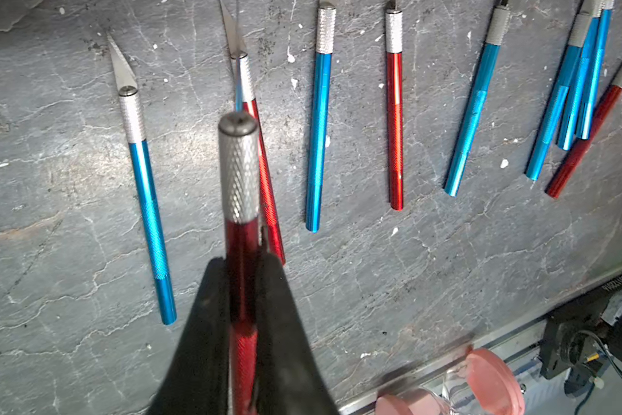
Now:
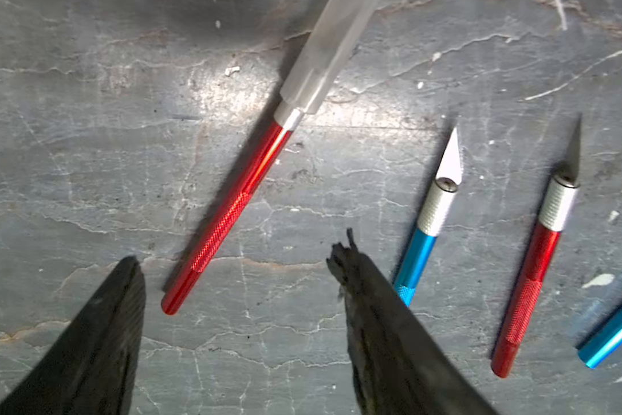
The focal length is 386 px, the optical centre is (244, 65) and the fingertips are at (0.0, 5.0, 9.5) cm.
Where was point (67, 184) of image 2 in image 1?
out of view
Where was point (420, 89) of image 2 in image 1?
[64, 14]
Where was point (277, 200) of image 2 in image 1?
out of view
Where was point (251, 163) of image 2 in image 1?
out of view
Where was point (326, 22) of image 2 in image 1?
out of view
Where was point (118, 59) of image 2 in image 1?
out of view
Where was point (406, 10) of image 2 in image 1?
out of view
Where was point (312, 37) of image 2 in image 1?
out of view
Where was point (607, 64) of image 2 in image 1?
out of view
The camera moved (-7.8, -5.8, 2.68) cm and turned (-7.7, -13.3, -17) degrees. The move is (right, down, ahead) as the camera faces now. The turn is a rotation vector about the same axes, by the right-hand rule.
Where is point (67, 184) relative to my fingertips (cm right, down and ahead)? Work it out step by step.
Same point in image 1: out of view, so can't triangulate
Depth by eye ≈ 13.2 cm
Right of the camera ≈ -6.1 cm
Down from the camera ≈ 3.8 cm
From the fingertips = (right, down, depth) - fingertips = (-6.1, 3.8, 13.2) - (0.0, 5.0, 9.5) = (-6.1, -1.2, 3.7) cm
Between the fingers? no
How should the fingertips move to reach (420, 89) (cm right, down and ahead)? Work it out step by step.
Same point in image 1: (64, 14)
Lens distortion: small
Corrected for the turn = (64, 14) rotated by (7.7, 13.3, 17) degrees = (188, -70)
Parallax in x = 188 - 420 = -232 px
Pixels from centre = 188 - 244 = -56 px
Depth = (focal length × move right - pixels from centre × move ahead) / parallax = (386 × (-7.8) - (-56) × 2.68) / (-232) = (-3010.8 - (-150.08)) / (-232) = -2860.72 / (-232) = 12.3 cm
Right of the camera = (x - centre x) × depth / focal length = (420 - 244) × 12.3 / 386 = 5.6 cm
Down from the camera = (y - centre y) × depth / focal length = (89 - 65) × 12.3 / 386 = 0.8 cm
From the fingertips = (right, down, depth) - fingertips = (5.6, 0.8, 12.3) - (0.0, 5.0, 9.5) = (5.6, -4.2, 2.8) cm
Between the fingers? no
